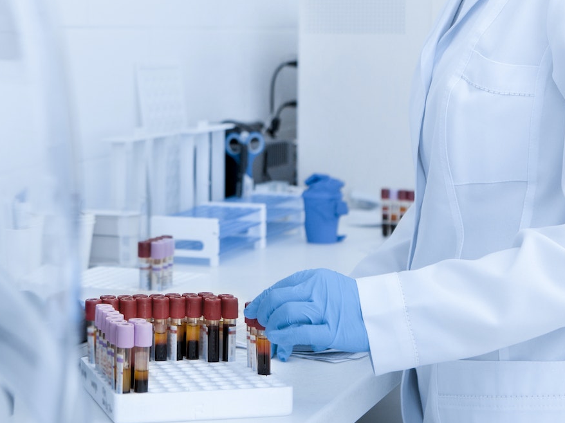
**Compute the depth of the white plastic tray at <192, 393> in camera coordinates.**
157 centimetres.

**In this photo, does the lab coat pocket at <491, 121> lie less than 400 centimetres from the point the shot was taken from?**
Yes.

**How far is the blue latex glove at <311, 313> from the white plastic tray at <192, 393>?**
16 centimetres.

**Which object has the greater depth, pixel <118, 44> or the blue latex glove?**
Pixel <118, 44>.

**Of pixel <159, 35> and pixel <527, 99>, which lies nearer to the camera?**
Pixel <527, 99>.

